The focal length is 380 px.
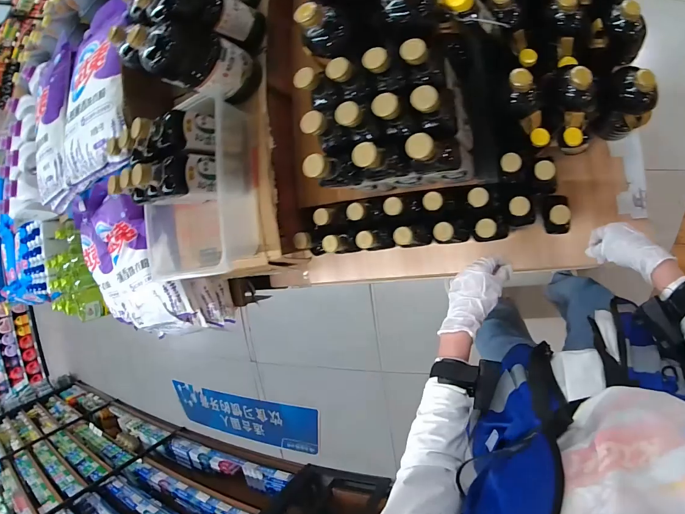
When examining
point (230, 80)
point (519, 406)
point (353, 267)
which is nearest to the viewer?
point (519, 406)

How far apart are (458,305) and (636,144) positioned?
0.600 meters

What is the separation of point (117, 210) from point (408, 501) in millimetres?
840

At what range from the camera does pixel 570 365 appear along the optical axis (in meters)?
0.395

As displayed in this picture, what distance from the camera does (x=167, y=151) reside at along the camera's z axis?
58.3cm

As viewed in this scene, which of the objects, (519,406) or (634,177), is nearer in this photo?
(519,406)

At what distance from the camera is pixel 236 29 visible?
62.4 centimetres

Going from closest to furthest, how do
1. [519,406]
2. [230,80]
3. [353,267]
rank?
[519,406], [230,80], [353,267]

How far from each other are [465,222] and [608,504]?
21.30 inches

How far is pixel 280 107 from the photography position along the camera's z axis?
80.1 centimetres

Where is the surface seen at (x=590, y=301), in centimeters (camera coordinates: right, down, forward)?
(56.1, 9.8, 71.6)

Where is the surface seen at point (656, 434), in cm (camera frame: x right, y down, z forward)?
(20.9, 12.4, 16.8)

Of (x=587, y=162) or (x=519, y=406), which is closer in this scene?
(x=519, y=406)

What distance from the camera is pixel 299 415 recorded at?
6.709 feet

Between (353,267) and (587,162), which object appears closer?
(587,162)

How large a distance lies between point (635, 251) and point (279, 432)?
7.188 ft

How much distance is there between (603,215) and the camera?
2.225ft

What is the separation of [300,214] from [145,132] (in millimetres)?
384

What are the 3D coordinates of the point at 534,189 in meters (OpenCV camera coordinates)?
(0.344, -0.130, 0.614)

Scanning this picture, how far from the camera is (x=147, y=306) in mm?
859

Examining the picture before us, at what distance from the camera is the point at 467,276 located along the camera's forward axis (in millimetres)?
525

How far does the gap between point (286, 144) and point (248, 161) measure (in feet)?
0.419

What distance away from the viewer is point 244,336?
2121mm
